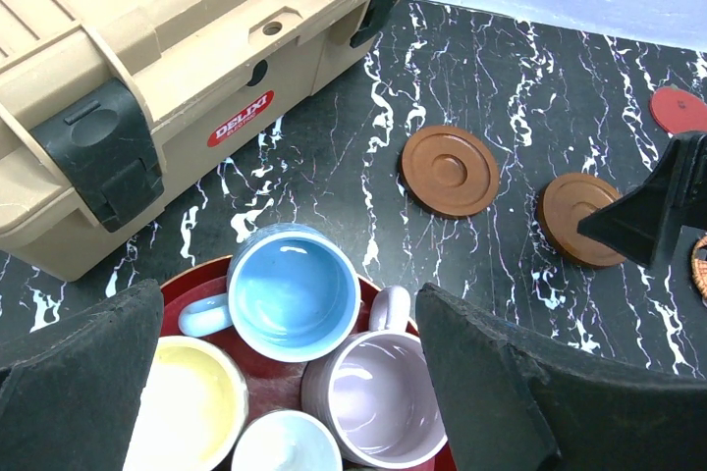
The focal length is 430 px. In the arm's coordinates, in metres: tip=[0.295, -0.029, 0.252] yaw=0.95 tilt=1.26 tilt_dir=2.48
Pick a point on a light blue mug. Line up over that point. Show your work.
Light blue mug: pixel (289, 304)
Spot straight below the gripper: (259, 346)
Gap right in the image ≈ 0.027 m
Gap up in the image ≈ 0.043 m
Image right, in the arm's axes = (cos(yaw), sin(yaw)) = (cos(0.95), sin(0.95)) = (0.582, 0.813)
Image up, in the arm's axes = (-sin(yaw), cos(yaw)) = (-0.813, 0.582)
Move = gap right * image right + gap up * image up = 0.027 * (0.582, 0.813) + 0.043 * (-0.813, 0.582) = (-0.019, 0.047) m
New position = tip + move = (0.295, -0.029) + (-0.019, 0.047) = (0.276, 0.018) m
Distance to move = sqrt((-0.019)^2 + 0.047^2) = 0.051 m
Lined up before moving (within 0.02 m)? 0.051 >= 0.02, so no
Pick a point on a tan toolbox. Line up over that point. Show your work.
Tan toolbox: pixel (72, 103)
Spot straight below the gripper: (259, 346)
Gap right in the image ≈ -0.103 m
Gap up in the image ≈ 0.097 m
Image right, in the arm's axes = (cos(yaw), sin(yaw)) = (cos(0.95), sin(0.95)) = (0.582, 0.813)
Image up, in the arm's axes = (-sin(yaw), cos(yaw)) = (-0.813, 0.582)
Move = gap right * image right + gap up * image up = -0.103 * (0.582, 0.813) + 0.097 * (-0.813, 0.582) = (-0.139, -0.027) m
New position = tip + move = (0.295, -0.029) + (-0.139, -0.027) = (0.156, -0.056) m
Distance to move = sqrt((-0.139)^2 + (-0.027)^2) = 0.142 m
Lined up before moving (within 0.02 m)? 0.142 >= 0.02, so no
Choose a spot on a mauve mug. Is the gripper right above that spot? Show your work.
Mauve mug: pixel (367, 385)
Spot straight below the gripper: (259, 346)
Gap right in the image ≈ 0.095 m
Gap up in the image ≈ -0.021 m
Image right, in the arm's axes = (cos(yaw), sin(yaw)) = (cos(0.95), sin(0.95)) = (0.582, 0.813)
Image up, in the arm's axes = (-sin(yaw), cos(yaw)) = (-0.813, 0.582)
Move = gap right * image right + gap up * image up = 0.095 * (0.582, 0.813) + (-0.021) * (-0.813, 0.582) = (0.072, 0.065) m
New position = tip + move = (0.295, -0.029) + (0.072, 0.065) = (0.367, 0.036) m
Distance to move = sqrt(0.072^2 + 0.065^2) = 0.097 m
Lined up (within 0.02 m)? 0.097 >= 0.02, so no
